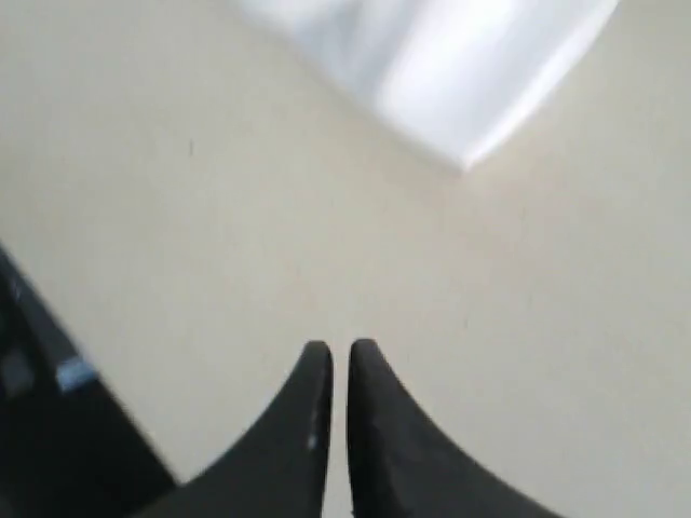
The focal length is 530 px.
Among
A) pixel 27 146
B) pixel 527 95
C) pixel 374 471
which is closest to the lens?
pixel 374 471

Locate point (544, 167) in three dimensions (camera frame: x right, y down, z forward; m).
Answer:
(0.115, -0.040, 0.308)

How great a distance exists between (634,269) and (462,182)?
4.05 inches

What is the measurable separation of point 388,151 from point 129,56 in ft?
0.635

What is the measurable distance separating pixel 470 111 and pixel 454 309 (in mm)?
109

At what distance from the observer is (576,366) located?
28.5 cm

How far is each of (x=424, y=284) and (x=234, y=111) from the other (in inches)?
6.55

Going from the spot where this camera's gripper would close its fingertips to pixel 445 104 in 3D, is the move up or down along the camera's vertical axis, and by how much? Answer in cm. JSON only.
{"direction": "up", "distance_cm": 10.0}

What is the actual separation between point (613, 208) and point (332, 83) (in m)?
0.182

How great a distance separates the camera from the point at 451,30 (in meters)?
0.244

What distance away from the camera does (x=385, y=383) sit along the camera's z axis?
0.096 meters

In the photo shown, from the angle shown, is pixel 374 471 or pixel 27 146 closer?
pixel 374 471

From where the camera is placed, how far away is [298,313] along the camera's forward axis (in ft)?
1.047

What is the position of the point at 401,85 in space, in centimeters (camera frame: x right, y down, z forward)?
(2.8, -7.5, 26.4)

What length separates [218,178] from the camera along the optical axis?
344 millimetres

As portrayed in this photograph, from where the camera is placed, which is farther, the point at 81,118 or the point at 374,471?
the point at 81,118

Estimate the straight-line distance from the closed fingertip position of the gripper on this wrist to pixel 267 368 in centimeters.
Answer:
20.4

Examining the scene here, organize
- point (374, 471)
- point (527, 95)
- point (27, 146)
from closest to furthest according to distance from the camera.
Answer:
point (374, 471)
point (527, 95)
point (27, 146)

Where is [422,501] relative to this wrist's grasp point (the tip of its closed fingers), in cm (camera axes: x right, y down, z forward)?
(1.0, -0.1, -5.8)

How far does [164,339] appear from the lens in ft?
1.078

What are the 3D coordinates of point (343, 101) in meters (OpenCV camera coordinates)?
(0.000, -0.086, 0.338)

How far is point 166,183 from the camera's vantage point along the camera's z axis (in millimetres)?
349

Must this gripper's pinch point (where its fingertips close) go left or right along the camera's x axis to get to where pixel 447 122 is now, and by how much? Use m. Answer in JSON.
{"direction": "right", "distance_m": 0.054}

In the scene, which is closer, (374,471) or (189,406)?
(374,471)

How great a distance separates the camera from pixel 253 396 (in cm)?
31.2

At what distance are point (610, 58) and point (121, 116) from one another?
0.309 m

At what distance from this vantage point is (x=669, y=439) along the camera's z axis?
0.270 meters
